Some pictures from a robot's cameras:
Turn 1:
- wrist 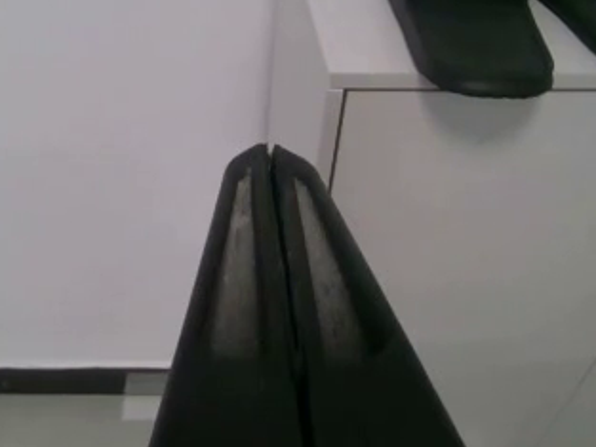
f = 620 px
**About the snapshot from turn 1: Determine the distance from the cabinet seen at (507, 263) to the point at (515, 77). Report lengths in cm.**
About 14.0 cm.

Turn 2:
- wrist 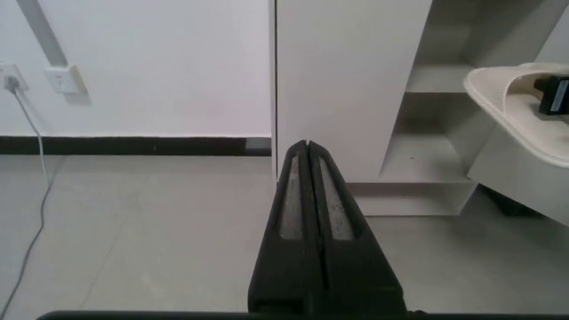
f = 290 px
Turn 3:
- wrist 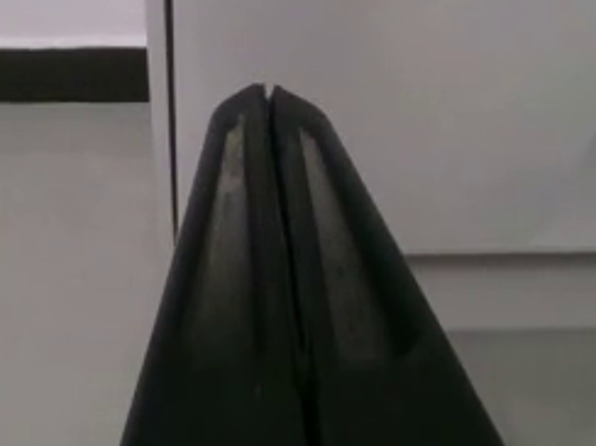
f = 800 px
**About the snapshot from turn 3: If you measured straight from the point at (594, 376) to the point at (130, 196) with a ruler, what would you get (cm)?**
Approximately 34.0 cm.

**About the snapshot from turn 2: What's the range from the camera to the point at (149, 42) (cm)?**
It's 60.0 cm away.

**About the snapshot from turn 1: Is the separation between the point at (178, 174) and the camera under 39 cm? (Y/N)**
N

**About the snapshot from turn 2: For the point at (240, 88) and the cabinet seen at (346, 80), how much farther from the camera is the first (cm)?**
23.7 cm, approximately.

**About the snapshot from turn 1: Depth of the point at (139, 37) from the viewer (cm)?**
Depth: 48.1 cm.

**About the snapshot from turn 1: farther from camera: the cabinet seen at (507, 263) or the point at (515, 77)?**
My answer is the cabinet seen at (507, 263).

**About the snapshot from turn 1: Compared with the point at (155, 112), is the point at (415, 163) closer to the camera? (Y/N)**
Y

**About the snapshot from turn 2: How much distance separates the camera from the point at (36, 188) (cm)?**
68.8 cm.

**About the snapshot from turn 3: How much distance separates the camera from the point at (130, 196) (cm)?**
About 57.3 cm from the camera.

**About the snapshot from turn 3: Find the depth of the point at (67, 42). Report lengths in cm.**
56.4 cm from the camera.

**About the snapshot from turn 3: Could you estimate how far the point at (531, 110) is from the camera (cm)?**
35.8 cm from the camera.

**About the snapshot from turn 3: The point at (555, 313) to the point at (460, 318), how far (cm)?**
They're about 6.6 cm apart.

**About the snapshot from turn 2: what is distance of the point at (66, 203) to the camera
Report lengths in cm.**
Somewhere near 65.8 cm.

